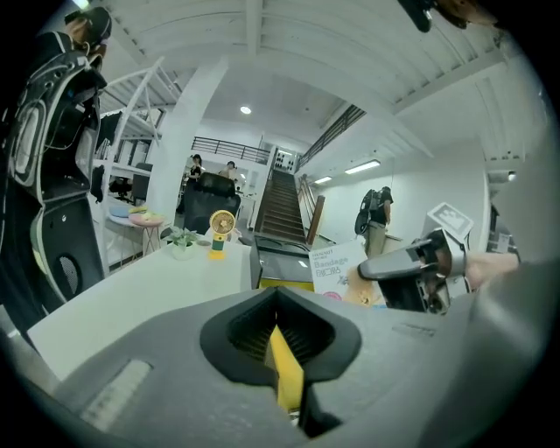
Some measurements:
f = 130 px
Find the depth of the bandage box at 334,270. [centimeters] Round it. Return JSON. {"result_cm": 19}
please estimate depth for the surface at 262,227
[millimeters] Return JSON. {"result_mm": 3306}
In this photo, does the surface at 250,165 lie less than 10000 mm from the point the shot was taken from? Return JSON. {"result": true}
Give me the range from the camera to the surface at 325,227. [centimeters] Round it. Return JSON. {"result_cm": 504}
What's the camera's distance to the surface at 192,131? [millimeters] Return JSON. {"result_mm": 1093}
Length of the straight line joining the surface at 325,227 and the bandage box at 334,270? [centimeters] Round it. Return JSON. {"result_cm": 518}
